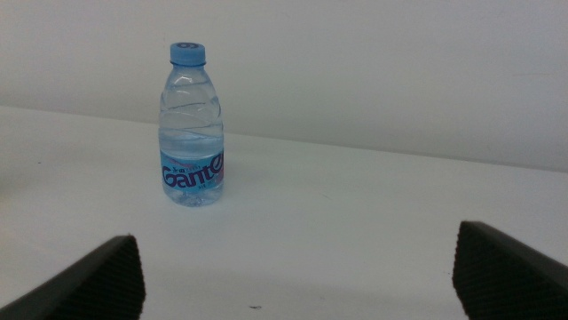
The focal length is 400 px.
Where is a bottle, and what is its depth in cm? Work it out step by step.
Location: (190, 107)
Endpoints: (160, 124), (222, 124)
Span in the image = 222 − 160 = 62 px
Actual span ≈ 6.0 cm
Depth = focal length × actual span / span in the image = 400 × 6.0 / 62 = 38.7 cm
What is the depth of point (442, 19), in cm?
55.0
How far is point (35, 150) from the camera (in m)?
0.508
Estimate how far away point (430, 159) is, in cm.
59.8
